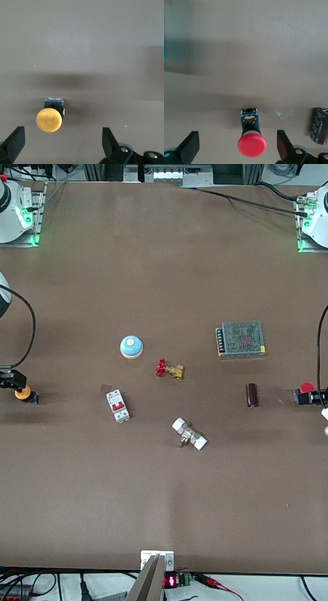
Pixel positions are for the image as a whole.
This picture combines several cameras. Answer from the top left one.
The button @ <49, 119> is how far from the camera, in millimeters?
about 193 mm

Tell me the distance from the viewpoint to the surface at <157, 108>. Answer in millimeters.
about 290 mm

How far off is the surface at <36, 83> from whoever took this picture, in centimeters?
about 26.2 cm

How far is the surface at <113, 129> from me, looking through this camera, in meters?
about 0.290 m

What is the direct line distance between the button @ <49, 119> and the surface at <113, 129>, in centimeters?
about 15.7 cm

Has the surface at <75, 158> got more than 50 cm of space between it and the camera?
no

